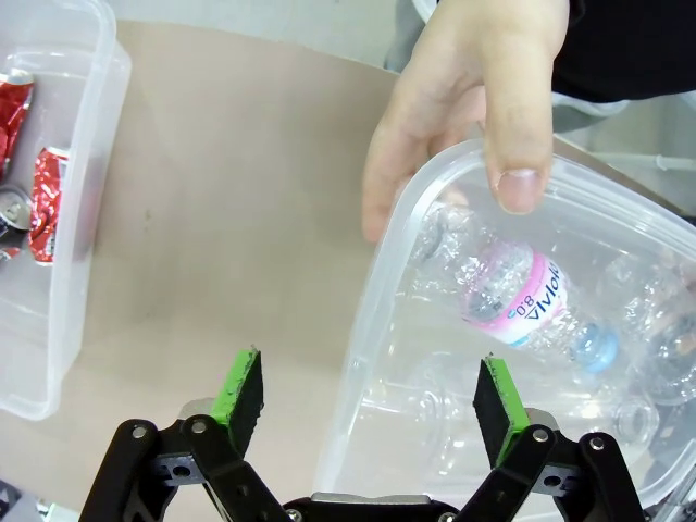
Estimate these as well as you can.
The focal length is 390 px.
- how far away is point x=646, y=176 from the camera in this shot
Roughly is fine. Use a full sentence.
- The estimated depth of point x=646, y=176 from the camera is 1063 mm.
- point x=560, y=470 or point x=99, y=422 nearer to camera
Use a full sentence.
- Of point x=560, y=470 and point x=99, y=422, the one in front from the camera's view is point x=560, y=470.
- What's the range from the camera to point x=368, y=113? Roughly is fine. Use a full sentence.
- The distance between the lens and point x=368, y=113 is 317 mm.
